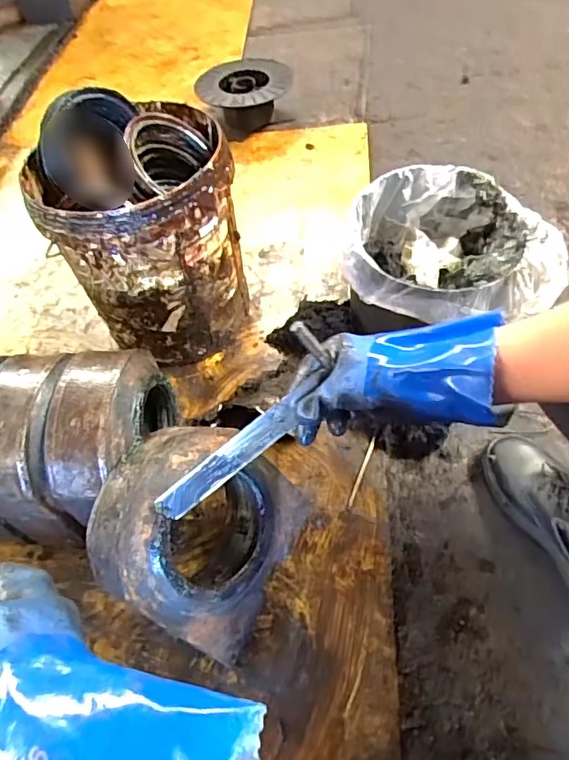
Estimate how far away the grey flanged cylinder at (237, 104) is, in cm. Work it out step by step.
Endpoints: (194, 84), (292, 84)
Actual size ≈ 27.5 cm
Size in pixels = 292 - 194 = 98 px
Focal length ≈ 530 px
Distance = focal length · actual size / size in pixels = 530 · 27.5 / 98 = 148.7 cm
